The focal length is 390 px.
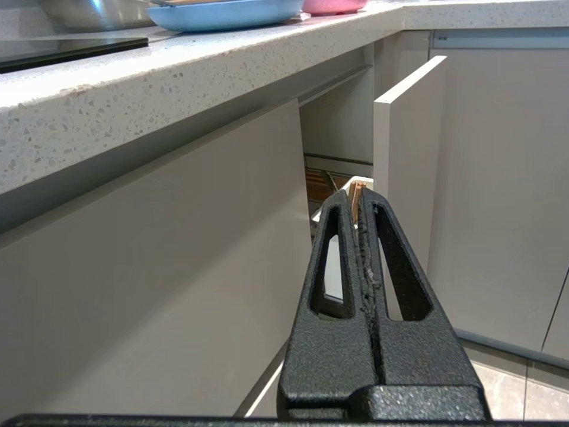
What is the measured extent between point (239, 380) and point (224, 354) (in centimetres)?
6.5

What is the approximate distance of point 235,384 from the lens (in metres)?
0.483

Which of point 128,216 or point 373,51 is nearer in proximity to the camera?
point 128,216

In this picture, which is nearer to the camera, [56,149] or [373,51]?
[56,149]

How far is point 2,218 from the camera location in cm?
24.2

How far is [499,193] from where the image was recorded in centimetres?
73.6

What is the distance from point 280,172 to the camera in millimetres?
476

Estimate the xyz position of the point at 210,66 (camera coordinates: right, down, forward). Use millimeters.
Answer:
(-57, -113, 298)

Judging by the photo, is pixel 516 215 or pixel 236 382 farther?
pixel 516 215

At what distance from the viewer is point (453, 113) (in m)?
0.714

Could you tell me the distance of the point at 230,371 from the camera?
0.469 m

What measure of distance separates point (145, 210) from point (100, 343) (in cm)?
10.8

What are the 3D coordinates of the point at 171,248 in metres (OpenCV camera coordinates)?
(-0.100, 0.031, 0.346)

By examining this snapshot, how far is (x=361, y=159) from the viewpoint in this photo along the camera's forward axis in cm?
79.5

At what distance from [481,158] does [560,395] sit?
612 millimetres

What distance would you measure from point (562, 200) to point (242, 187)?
63.5cm

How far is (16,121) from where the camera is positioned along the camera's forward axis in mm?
196
